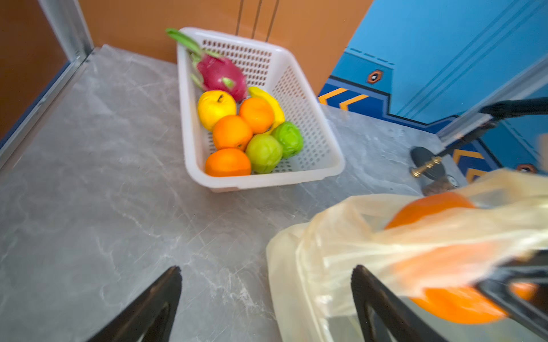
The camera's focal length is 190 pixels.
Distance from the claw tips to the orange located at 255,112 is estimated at 345mm.
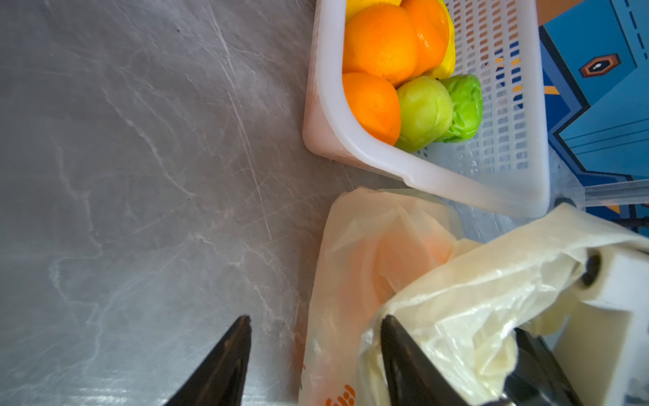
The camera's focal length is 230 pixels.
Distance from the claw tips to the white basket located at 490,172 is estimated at 262mm.
